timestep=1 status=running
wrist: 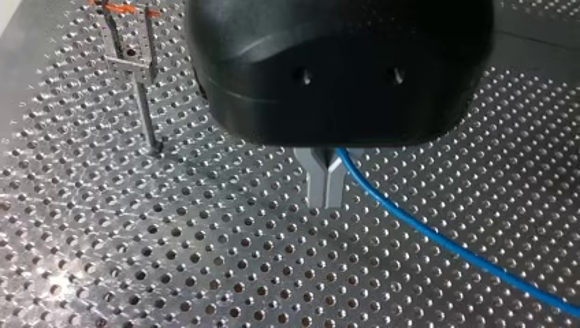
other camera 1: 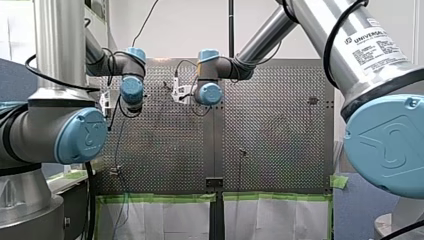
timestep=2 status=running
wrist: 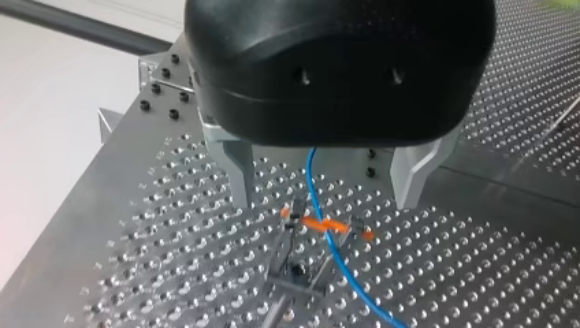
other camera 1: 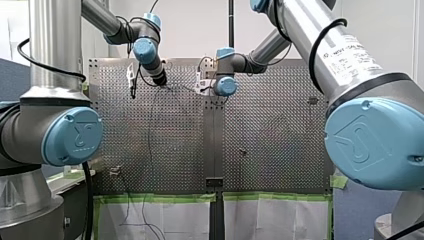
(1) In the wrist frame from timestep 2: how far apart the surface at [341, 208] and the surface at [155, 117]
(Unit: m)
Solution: 0.206 m
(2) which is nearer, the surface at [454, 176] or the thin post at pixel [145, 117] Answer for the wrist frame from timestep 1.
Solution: the thin post at pixel [145, 117]
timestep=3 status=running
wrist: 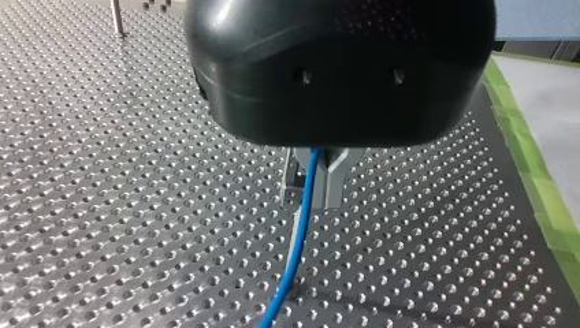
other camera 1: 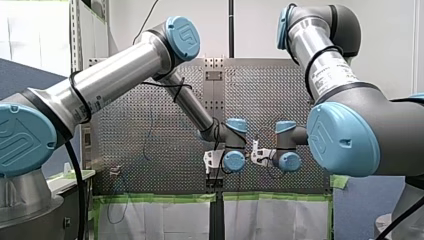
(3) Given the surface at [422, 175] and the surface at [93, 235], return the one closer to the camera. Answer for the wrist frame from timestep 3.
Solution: the surface at [93, 235]
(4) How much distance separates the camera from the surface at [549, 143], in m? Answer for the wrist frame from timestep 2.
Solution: 0.568 m
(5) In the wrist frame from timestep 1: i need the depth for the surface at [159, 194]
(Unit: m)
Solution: 0.373 m
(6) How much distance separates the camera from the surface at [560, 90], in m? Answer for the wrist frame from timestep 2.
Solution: 0.681 m
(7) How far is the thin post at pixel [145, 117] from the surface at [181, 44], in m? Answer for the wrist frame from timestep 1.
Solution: 0.141 m
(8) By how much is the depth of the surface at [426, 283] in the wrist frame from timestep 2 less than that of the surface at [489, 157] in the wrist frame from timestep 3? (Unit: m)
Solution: 0.142 m
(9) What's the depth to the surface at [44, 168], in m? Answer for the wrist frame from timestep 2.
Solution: 0.373 m
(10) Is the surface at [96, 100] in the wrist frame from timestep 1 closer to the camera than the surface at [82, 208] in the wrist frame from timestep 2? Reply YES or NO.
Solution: NO
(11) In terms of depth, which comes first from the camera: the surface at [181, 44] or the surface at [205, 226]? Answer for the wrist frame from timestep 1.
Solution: the surface at [205, 226]
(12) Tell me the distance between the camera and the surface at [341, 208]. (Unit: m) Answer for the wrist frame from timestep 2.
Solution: 0.397 m
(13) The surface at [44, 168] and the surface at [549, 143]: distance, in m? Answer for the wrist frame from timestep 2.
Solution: 0.604 m
